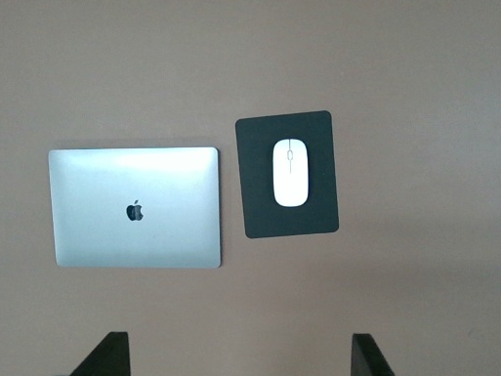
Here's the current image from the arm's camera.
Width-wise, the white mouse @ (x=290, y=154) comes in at 5.7 centimetres.
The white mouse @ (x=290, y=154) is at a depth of 63.4 centimetres.
